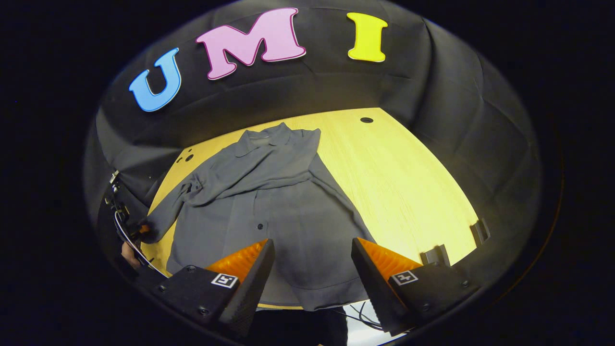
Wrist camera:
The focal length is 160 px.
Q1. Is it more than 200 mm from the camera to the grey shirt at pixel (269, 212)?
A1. yes

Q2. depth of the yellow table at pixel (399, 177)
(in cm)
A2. about 35.9 cm

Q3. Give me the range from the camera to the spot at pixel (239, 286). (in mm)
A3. about 63 mm

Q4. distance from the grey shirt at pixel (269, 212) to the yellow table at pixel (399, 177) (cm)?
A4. about 34.1 cm

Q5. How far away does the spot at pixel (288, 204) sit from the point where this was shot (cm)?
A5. about 34.5 cm

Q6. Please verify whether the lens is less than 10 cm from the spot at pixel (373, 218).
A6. no

